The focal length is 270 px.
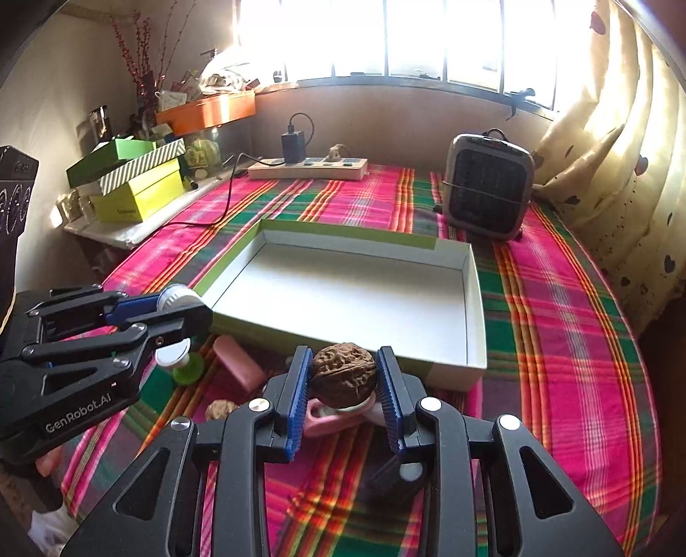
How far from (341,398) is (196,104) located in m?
0.672

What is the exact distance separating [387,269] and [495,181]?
0.588ft

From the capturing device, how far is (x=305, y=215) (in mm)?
374

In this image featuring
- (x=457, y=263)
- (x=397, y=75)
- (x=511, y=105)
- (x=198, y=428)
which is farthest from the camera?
(x=397, y=75)

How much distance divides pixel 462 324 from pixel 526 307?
0.086 metres

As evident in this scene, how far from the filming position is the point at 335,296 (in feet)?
0.807

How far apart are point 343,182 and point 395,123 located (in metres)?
0.245

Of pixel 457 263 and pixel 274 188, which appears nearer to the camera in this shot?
pixel 457 263

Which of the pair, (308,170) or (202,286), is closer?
(202,286)

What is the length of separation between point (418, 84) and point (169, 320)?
0.649 metres

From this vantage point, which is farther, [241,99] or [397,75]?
[241,99]

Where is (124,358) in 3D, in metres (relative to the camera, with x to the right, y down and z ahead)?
(-0.083, 0.029, 0.072)

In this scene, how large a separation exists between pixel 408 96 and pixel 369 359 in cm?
62.2

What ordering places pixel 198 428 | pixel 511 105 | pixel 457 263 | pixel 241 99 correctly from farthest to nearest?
pixel 241 99 > pixel 511 105 > pixel 457 263 > pixel 198 428

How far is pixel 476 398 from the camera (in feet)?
0.534

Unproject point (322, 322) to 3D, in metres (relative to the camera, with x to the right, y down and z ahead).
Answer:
(-0.017, 0.037, 0.222)

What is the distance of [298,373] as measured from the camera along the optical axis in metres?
0.094

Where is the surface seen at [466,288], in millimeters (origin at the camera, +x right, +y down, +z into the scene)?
(119, 9, 237)

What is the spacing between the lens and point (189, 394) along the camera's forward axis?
0.556ft

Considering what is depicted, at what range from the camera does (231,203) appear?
0.436 metres

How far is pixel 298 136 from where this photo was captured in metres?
0.481

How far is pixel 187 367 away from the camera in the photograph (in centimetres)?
17.8

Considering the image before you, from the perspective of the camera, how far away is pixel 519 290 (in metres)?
0.245
